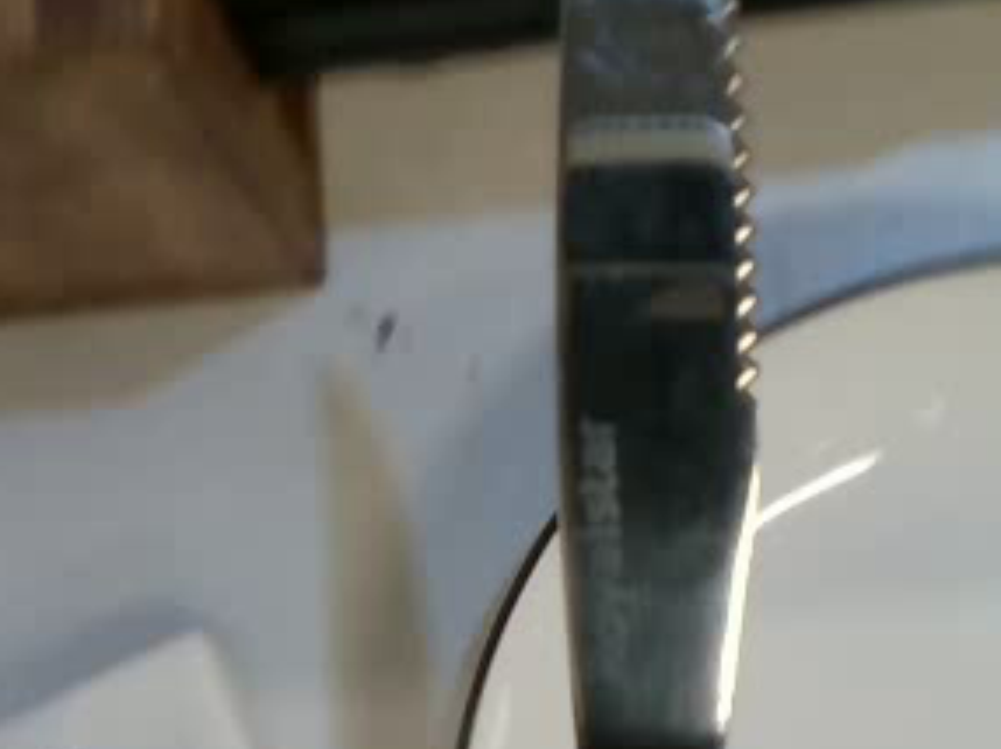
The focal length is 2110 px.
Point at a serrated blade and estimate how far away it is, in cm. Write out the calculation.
Pixel: (652, 253)
Opposite edges: (562, 377), (751, 374)
Size in the image = √((751 − 562)² + (377 − 374)²) = 189 px
Real size ≈ 1.5 cm
Depth = focal length × real size / size in the image = 2110 × 1.5 / 189 = 16.7 cm
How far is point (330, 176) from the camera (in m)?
0.382
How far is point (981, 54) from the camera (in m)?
0.362
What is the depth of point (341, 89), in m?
0.383
